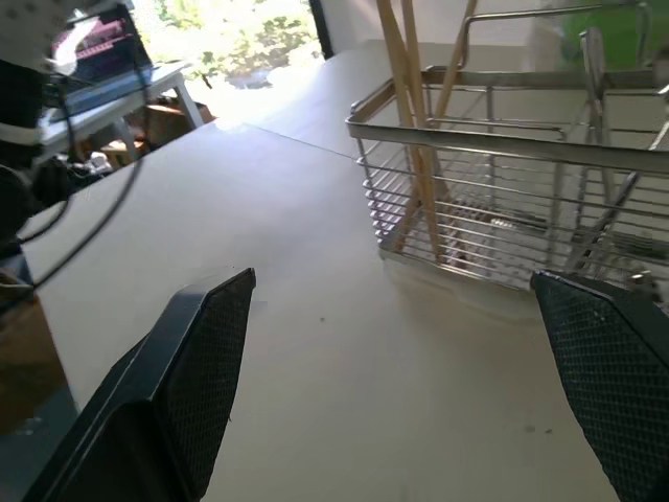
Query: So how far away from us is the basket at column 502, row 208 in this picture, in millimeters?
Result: Close to 366 millimeters.
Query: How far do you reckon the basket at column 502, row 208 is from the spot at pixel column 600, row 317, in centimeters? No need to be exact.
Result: I get 31 centimeters.
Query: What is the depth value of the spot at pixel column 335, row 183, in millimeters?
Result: Somewhere near 499 millimeters.
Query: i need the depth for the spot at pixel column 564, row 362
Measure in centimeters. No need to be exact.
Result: 9 centimeters, roughly.
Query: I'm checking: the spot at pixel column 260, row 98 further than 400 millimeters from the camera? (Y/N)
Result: Y
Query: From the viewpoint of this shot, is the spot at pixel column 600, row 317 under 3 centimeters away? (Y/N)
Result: N
